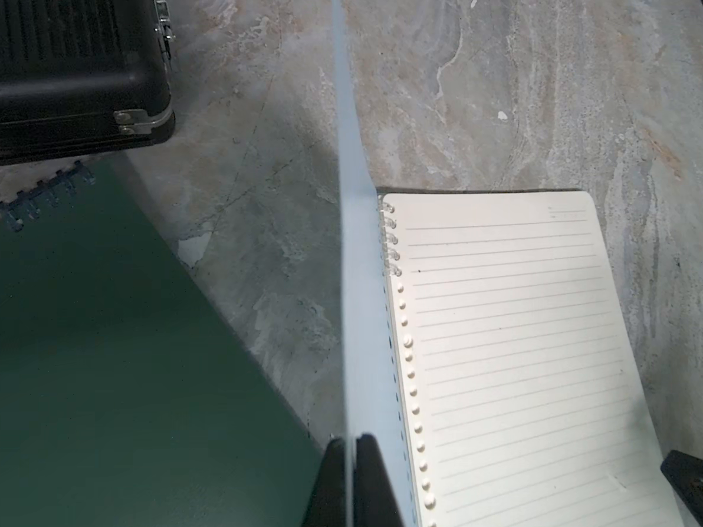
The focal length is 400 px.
- Which of the beige notebook near column 542, row 489 or the dark green notebook near column 38, row 415 does not have the other one to its right, from the camera's view?
- The beige notebook.
- Would the beige notebook near column 542, row 489 be on the right or left hand side of a person looking over the camera's shoulder?
- Right.
- If only the right half of the picture were blacked out, would the dark green notebook near column 38, row 415 be mostly blacked out too?
- No.
